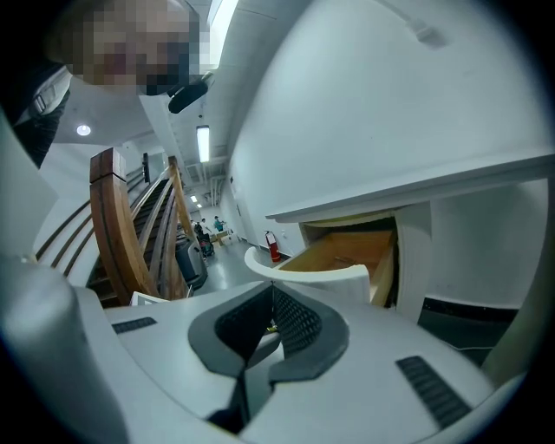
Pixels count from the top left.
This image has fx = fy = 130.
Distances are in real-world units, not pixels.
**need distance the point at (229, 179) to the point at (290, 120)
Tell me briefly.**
That's roughly 9.8 feet.

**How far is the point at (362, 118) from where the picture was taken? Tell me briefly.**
1.6 feet or so.

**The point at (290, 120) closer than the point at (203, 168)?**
Yes

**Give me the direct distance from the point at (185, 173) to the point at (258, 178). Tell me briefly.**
Looks like 8.6 feet.

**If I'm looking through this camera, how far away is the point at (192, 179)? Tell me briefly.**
Estimated at 12.4 feet.

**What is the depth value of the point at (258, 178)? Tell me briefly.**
The camera is 6.0 feet from the point at (258, 178).

